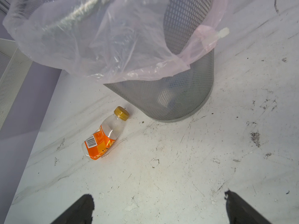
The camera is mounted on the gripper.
Which way is the bin at column 176, row 97 from the fingertips, left or right, and how far? I need it in millimetres. Number only. Use signs: + is right.
+35
How far does the orange-label bottle at column 101, row 138 sit from the gripper fingertips? I need it in millimetres. Number only.
341
Estimate how far from the lens the bin at column 176, row 97 is. I need it in millimetres. Number only.
243
on the wrist cam picture how far up or down is the bin at column 176, row 97 from where the fingers aim
I need it in millimetres. Number only. Count down as positive.
-12
